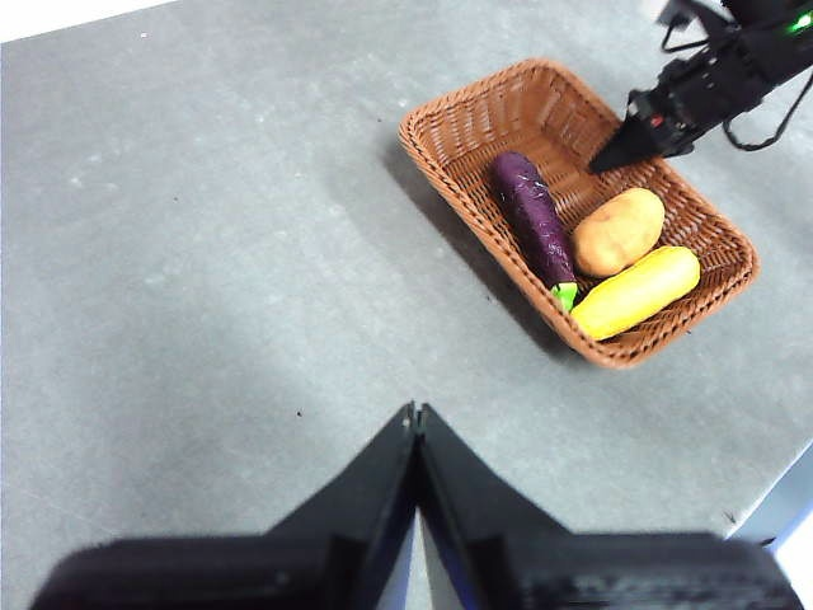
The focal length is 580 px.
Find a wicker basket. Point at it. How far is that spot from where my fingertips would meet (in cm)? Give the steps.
Where the fingertips would meet: at (416, 422), depth ≈ 13.3 cm
Wicker basket: at (531, 108), depth ≈ 59.8 cm
Ahead = object depth − fingertip depth = 59.8 − 13.3 = 46.5 cm
Right of the fingertips ≈ 11.9 cm
Down from the fingertips ≈ -23.1 cm
Total distance = √(ahead² + right² + down²) = √(46.5² + 11.9² + (-23.1)²) = 53.3 cm
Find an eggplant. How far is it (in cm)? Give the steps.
Pixel: (526, 202)
Opposite edges: (517, 239), (560, 222)
Size in pixels = √((560 − 517)² + (239 − 222)²) = 46 px
Actual size ≈ 3.9 cm
Distance from the camera = focal length × actual size / size in pixels = 580 × 3.9 / 46 = 49.2 cm
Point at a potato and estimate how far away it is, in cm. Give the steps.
Pixel: (623, 229)
Opposite edges: (575, 262), (662, 204)
Size in pixels = √((662 − 575)² + (262 − 204)²) = 105 px
Actual size ≈ 9.0 cm
Distance from the camera = focal length × actual size / size in pixels = 580 × 9.0 / 105 = 49.7 cm
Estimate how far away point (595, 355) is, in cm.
42.3
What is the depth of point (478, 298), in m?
0.507
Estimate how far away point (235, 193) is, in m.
0.540
